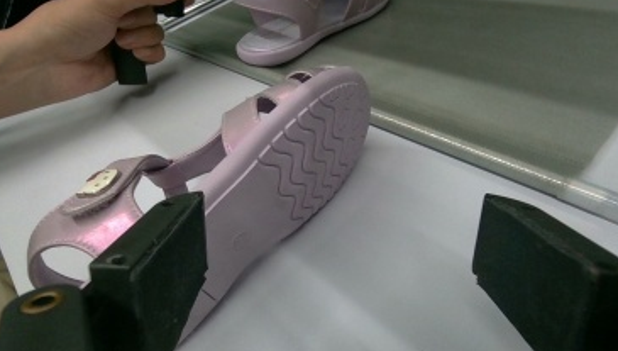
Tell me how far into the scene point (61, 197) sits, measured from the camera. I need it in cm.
24.9 cm.
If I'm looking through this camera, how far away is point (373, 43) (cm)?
31.3 cm.
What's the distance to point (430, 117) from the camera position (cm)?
22.8 cm.
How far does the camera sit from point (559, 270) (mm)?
72 mm.
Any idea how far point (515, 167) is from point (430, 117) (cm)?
6.2 cm.
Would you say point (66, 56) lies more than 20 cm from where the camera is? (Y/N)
Y.
